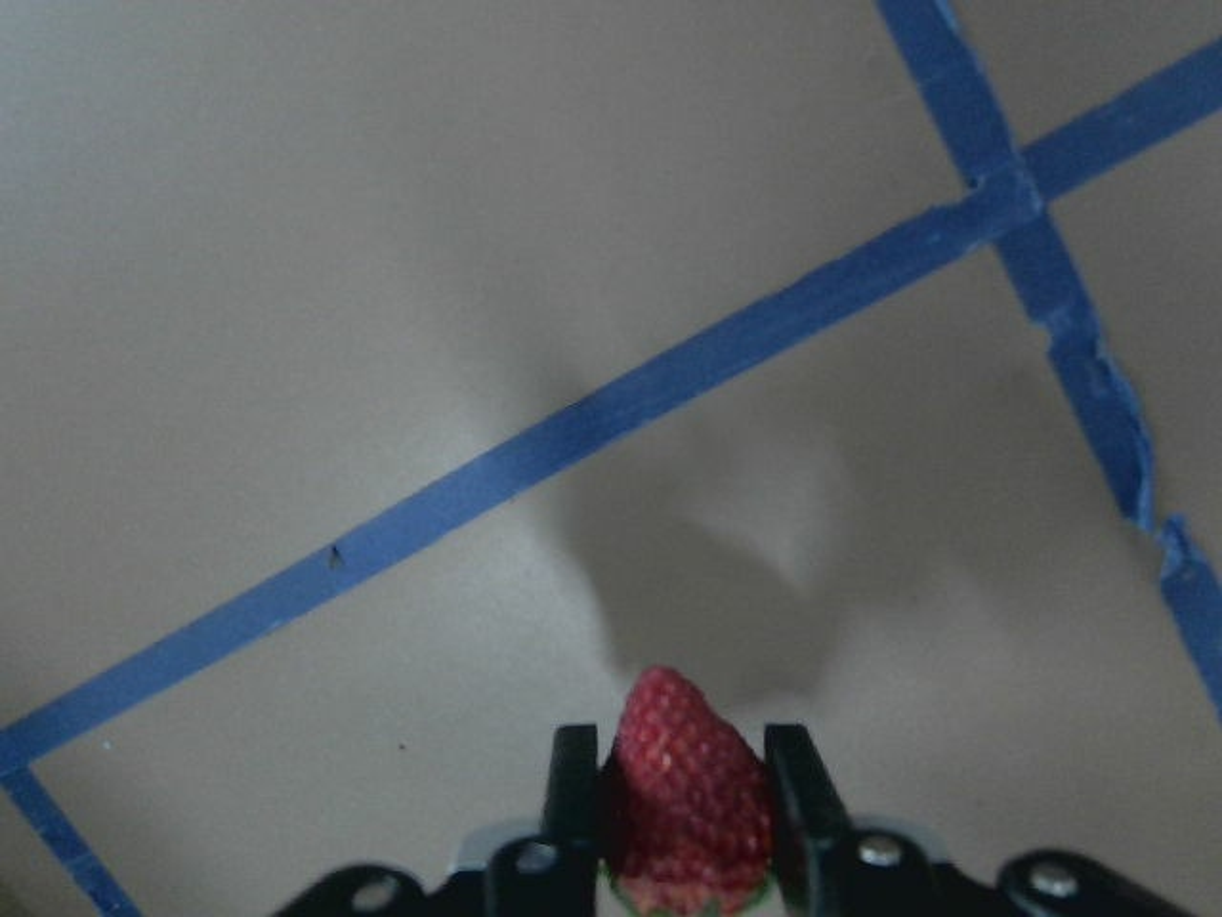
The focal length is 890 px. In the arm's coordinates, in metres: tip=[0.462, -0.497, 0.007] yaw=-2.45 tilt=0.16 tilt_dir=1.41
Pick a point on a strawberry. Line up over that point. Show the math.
Strawberry: at (680, 784)
Going straight down, the gripper lands at: (681, 780)
Gap right in the picture ~ 0.001 m
Gap up in the picture ~ 0.014 m
Picture right, in the arm's axes = (cos(yaw), sin(yaw)) = (cos(-2.45), sin(-2.45)) = (-0.770, -0.638)
Picture up, in the arm's axes = (-sin(yaw), cos(yaw)) = (0.638, -0.770)
Move = gap right * picture right + gap up * picture up = 0.001 * (-0.770, -0.638) + 0.014 * (0.638, -0.770) = (0.008, -0.011) m
New position = tip + move = (0.462, -0.497) + (0.008, -0.011) = (0.470, -0.508) m
Distance to move = sqrt(0.008**2 + (-0.011)**2) = 0.014 m
Already lined up (within 0.02 m)? 0.014 < 0.02, so yes
